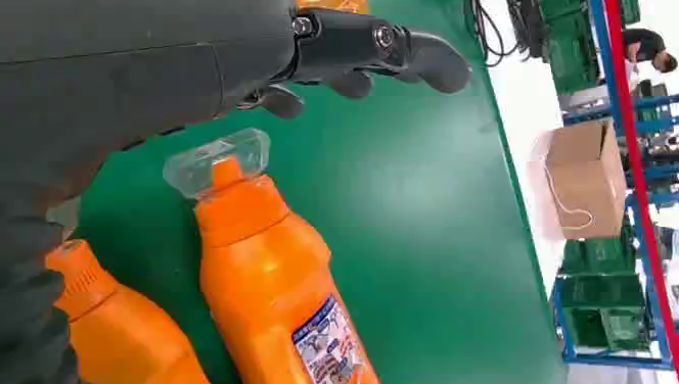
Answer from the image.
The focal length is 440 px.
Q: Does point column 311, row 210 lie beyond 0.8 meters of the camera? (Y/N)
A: N
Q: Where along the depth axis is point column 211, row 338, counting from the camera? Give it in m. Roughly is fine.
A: 0.28 meters
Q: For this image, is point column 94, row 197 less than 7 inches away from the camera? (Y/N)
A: N
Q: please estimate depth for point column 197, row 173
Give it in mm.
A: 261 millimeters
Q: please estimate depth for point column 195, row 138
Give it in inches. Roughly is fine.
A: 12 inches
